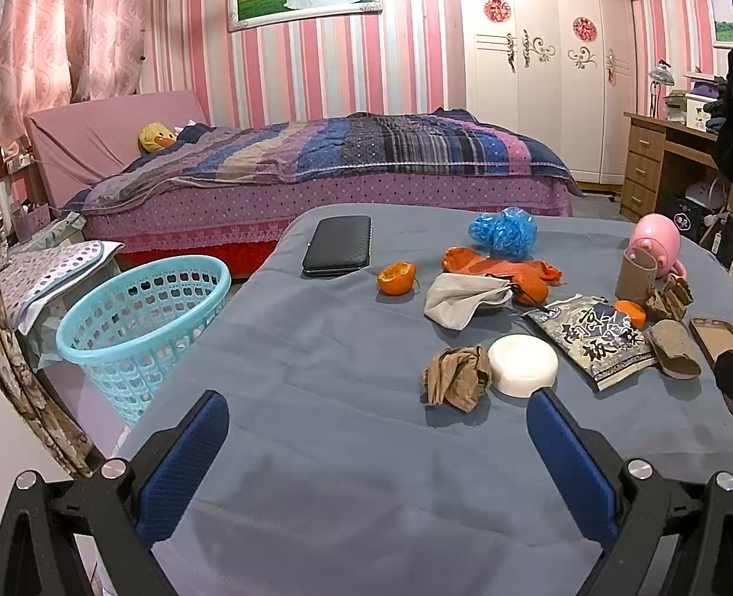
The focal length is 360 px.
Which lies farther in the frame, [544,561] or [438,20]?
[438,20]

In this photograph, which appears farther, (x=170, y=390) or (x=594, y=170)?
(x=594, y=170)

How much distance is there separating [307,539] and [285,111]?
3.237m

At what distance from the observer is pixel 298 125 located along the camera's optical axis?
2.212 m

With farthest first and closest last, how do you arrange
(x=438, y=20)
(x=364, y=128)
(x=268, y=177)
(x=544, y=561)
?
(x=438, y=20) → (x=364, y=128) → (x=268, y=177) → (x=544, y=561)

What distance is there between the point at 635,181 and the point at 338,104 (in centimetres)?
240.9

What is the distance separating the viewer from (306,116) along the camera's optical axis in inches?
111.67

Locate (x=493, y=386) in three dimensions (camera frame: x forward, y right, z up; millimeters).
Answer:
(260, 96, -68)

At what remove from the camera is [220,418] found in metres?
0.104

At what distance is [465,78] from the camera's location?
2.151 meters

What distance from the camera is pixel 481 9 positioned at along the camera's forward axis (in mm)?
1858

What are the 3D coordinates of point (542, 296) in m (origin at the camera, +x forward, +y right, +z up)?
(0.339, 0.179, 0.001)

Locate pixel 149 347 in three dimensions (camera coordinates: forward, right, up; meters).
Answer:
(0.303, -0.209, -0.049)

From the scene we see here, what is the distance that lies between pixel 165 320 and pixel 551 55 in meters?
2.890

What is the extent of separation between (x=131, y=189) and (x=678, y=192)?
9.647ft

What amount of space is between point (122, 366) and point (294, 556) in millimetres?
259

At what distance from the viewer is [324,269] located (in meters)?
0.426

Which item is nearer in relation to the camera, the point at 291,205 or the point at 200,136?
the point at 291,205

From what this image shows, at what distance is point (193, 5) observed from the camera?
2190mm

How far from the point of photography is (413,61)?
2579 mm

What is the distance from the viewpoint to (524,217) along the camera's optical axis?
0.416m

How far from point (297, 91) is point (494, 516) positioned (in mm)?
3242

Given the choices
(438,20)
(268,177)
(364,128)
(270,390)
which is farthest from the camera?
(438,20)
